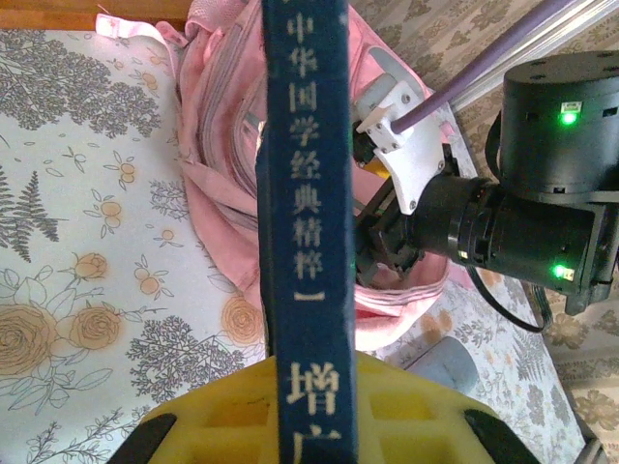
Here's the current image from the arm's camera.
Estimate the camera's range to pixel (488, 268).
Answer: 23.4cm.
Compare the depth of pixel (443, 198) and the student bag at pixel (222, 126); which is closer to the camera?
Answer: Pixel (443, 198).
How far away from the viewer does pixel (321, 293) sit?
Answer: 4.9cm.
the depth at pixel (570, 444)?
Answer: 59.3cm.
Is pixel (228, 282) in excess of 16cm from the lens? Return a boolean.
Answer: True
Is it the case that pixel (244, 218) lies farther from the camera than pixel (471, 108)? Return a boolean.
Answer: False
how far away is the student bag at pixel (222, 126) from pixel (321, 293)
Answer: 29.6cm.
